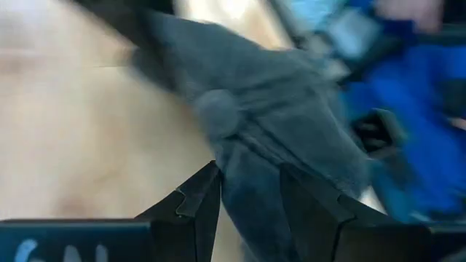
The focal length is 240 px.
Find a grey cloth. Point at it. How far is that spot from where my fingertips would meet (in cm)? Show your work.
Where the fingertips would meet: pixel (256, 174), depth ≈ 11.0 cm
Grey cloth: pixel (261, 97), depth ≈ 10.6 cm
Forward = object depth − fingertip depth = 10.6 − 11.0 = -0.4 cm
Right of the fingertips ≈ 0.2 cm
Down from the fingertips ≈ -3.5 cm
Distance = √(forward² + right² + down²) = √((-0.4)² + 0.2² + (-3.5)²) = 3.5 cm
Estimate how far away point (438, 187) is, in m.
0.527
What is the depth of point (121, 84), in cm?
16.3
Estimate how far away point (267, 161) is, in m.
0.106
